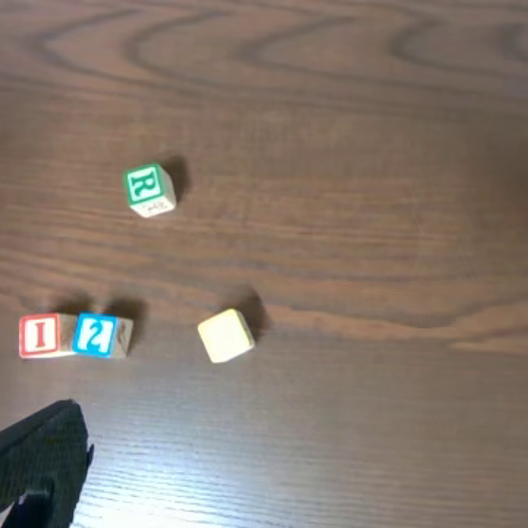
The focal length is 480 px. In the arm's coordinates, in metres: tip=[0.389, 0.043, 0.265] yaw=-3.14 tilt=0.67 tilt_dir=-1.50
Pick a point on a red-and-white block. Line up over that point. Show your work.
Red-and-white block: pixel (46, 329)
Spot straight below the gripper: (331, 393)
Offset right in the picture ≈ -0.211 m
Offset up in the picture ≈ 0.044 m
Picture right, in the arm's axes = (cos(yaw), sin(yaw)) = (cos(-3.14), sin(-3.14)) = (-1.000, -0.002)
Picture up, in the arm's axes = (-sin(yaw), cos(yaw)) = (0.002, -1.000)
Move = offset right · picture right + offset up · picture up = -0.211 · (-1.000, -0.002) + 0.044 · (0.002, -1.000) = (0.211, -0.044) m
Goal = tip + move = (0.389, 0.043) + (0.211, -0.044) = (0.600, -0.001) m
Distance to move = √(0.211² + (-0.044)²) = 0.216 m
Lined up to begin with (within 0.02 m)? 0.216 ≥ 0.02, so no
